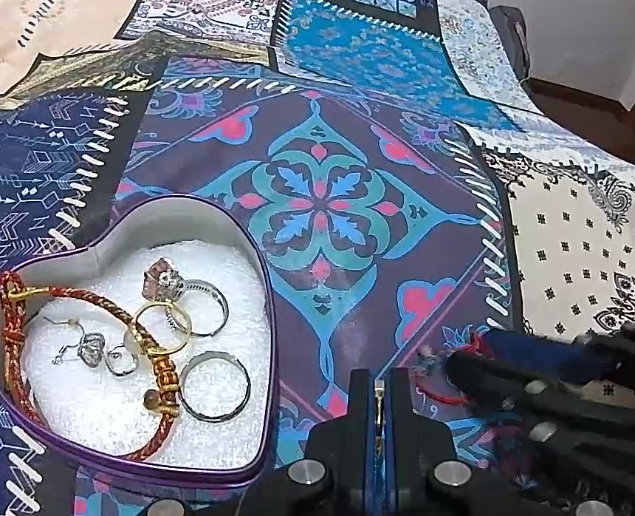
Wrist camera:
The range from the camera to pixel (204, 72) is 26 cm.
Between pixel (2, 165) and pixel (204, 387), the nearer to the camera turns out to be pixel (204, 387).
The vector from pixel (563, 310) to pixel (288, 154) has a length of 17 cm.
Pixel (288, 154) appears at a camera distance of 22 cm.
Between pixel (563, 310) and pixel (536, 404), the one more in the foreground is pixel (536, 404).
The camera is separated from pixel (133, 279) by 14 cm.
